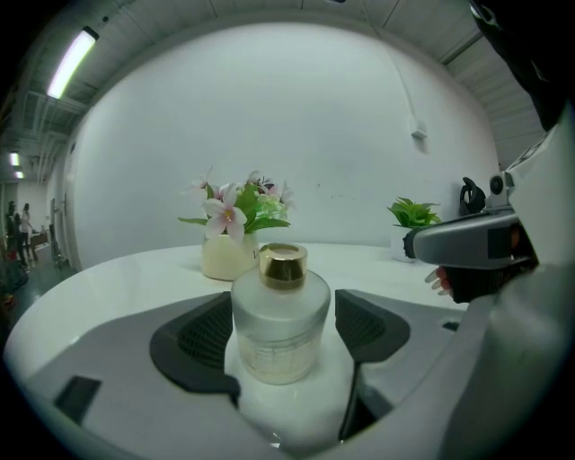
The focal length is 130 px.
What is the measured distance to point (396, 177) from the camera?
18.72 inches

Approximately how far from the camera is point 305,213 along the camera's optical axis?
0.495 meters

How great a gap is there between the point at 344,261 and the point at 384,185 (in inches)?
16.06

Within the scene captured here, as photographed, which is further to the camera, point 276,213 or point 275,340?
point 276,213

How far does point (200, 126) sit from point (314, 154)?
50.8 cm

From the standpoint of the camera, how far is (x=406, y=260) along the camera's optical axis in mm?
286

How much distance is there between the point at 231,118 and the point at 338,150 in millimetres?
455

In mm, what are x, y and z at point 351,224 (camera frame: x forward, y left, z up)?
(496, -250, 16)

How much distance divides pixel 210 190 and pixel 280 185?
1.071ft

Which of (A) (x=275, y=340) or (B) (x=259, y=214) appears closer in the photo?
(A) (x=275, y=340)

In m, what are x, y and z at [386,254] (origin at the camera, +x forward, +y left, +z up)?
(0.357, -0.305, -0.081)

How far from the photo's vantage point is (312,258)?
0.344 metres

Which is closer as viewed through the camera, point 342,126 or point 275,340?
point 275,340

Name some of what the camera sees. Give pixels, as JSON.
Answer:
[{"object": "bottle", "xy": [280, 315]}]

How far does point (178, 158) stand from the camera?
1.525ft

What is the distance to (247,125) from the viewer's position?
451 mm

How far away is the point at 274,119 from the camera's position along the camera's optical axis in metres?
0.448

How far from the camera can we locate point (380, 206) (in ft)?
1.605
